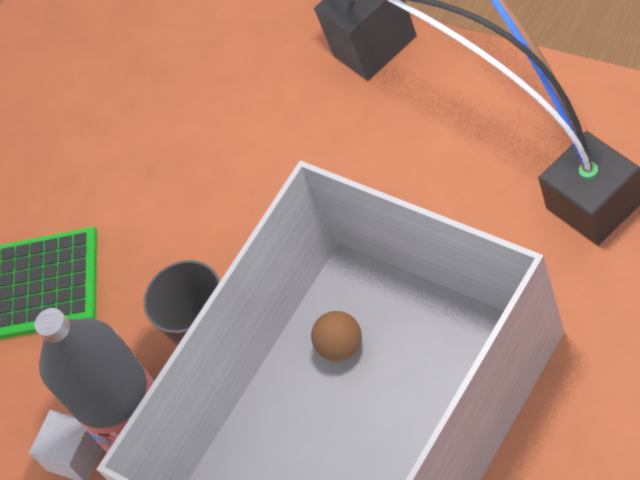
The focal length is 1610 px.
A string stretched from the point at (x=604, y=355) to the point at (x=314, y=351) would measure 0.33 meters.
A string stretched from the bottle at (x=91, y=373) to the ball at (x=336, y=336) would measure 0.30 meters.
A string stretched from the point at (x=237, y=38) to the point at (x=54, y=380) would measure 0.66 meters.
A string stretched from the point at (x=423, y=8) to the cube at (x=66, y=447) would measure 1.35 meters.
A string stretched from the point at (x=406, y=242) to the point at (x=598, y=448) would measure 0.31 meters.
